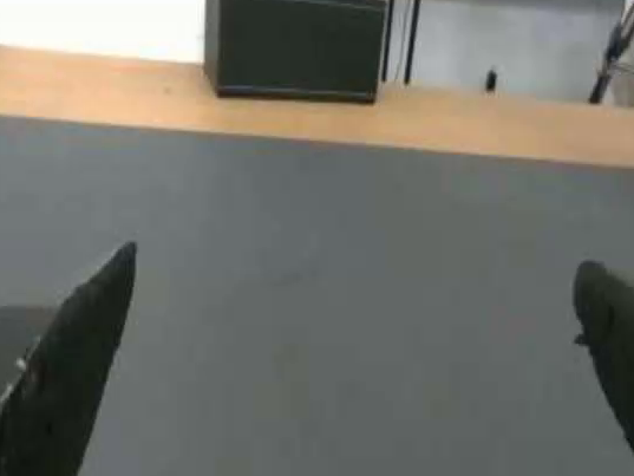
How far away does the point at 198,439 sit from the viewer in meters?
0.25

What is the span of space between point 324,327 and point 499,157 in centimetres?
35.8

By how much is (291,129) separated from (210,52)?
153 mm

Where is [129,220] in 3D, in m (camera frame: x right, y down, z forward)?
(-0.130, -0.009, 0.397)

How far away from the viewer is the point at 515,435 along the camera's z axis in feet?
0.90

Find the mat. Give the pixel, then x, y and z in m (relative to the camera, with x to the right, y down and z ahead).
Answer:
[309,325], at (-0.004, 0.037, 0.328)

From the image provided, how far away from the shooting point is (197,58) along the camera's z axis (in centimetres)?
80.4

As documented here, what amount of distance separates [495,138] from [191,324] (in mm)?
468

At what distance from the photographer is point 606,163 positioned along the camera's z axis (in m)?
0.66

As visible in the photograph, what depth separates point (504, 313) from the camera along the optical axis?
36.4 cm

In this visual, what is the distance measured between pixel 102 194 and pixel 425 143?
341 mm

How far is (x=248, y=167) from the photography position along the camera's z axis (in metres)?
0.50

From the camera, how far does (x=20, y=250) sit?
1.148 ft

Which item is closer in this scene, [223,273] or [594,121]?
[223,273]

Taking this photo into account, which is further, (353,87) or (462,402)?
(353,87)

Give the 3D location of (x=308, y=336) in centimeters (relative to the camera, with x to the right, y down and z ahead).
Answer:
(-0.5, 4.1, 32.0)

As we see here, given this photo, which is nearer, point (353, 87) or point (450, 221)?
point (450, 221)

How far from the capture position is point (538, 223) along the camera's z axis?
48.7cm
